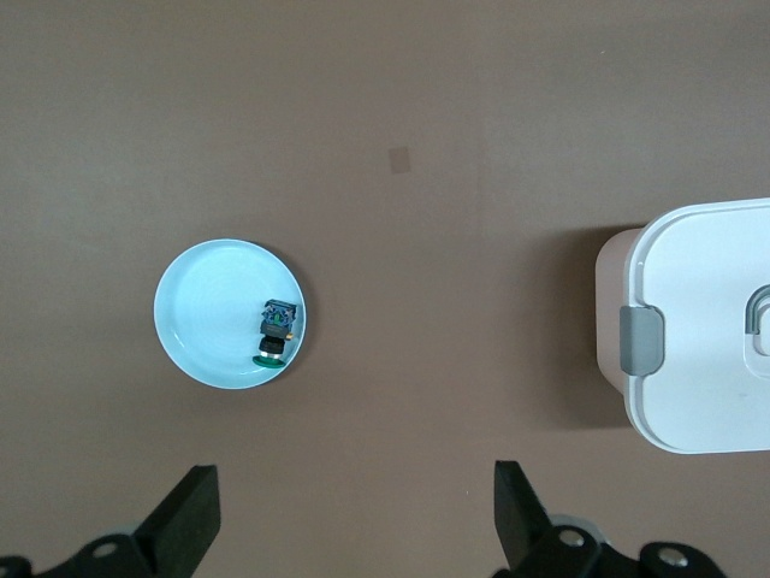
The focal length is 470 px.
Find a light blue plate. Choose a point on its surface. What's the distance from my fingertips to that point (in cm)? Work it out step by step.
Where the fingertips would meet: at (359, 470), depth ≈ 16.4 cm
Light blue plate: at (212, 294), depth ≈ 57.3 cm
Forward = object depth − fingertip depth = 57.3 − 16.4 = 40.9 cm
Right of the fingertips ≈ -20.7 cm
Down from the fingertips ≈ -6.2 cm
Total distance = √(forward² + right² + down²) = √(40.9² + (-20.7)² + (-6.2)²) = 46.3 cm
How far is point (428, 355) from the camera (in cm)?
58.3
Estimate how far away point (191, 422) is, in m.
0.598
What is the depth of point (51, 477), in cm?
61.1
